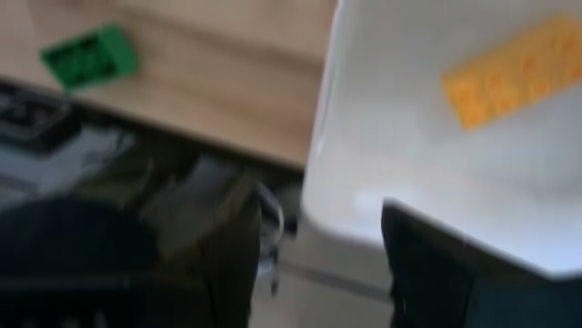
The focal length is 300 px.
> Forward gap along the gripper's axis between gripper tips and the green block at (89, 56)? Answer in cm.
approx. 12.5 cm
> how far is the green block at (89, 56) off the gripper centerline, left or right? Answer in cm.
15.8 cm to the left
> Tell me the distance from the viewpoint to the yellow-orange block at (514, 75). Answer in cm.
approx. 17.5 cm
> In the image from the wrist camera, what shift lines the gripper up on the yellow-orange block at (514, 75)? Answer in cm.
11.9 cm to the right / 4.4 cm up
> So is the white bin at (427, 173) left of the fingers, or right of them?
right
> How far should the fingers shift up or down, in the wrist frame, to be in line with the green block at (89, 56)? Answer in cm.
5.5 cm up
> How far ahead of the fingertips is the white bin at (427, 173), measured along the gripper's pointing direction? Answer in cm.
approx. 11.5 cm
